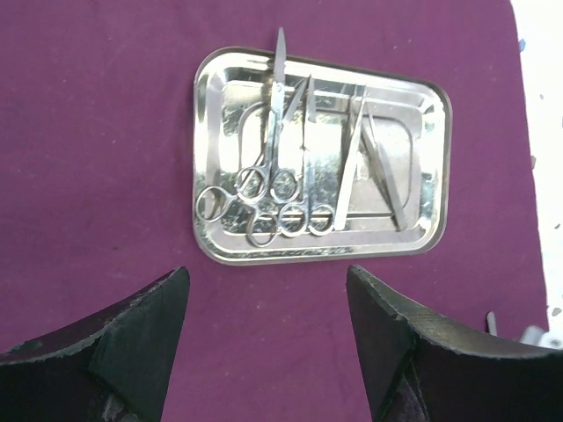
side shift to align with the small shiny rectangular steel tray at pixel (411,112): 5 in right
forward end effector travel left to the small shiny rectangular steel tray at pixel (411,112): 8 in
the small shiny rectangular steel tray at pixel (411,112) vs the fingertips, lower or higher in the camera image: higher
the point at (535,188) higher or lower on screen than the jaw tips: higher
